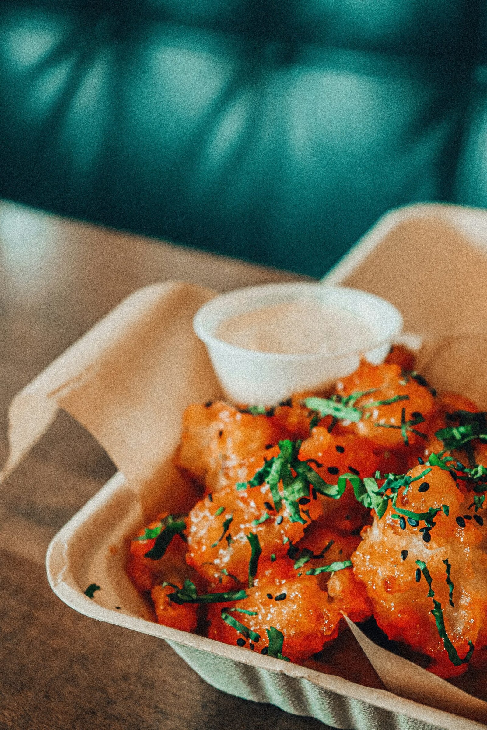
Query: Which is closer: the fried chicken bite near 234,528, the creamy dipping sauce near 297,329?
Result: The fried chicken bite.
Query: Which is closer: the white plastic sauce cup near 290,369, the cilantro leaf near 204,598?
Result: The cilantro leaf.
Query: What size is the cilantro leaf near 204,598 along its longest edge?
Result: 2.2cm.
Query: What's the cilantro leaf near 204,598's width?
Result: 0.5cm.
Query: how big is the white plastic sauce cup near 290,369 lengthwise
Result: 6.5cm.
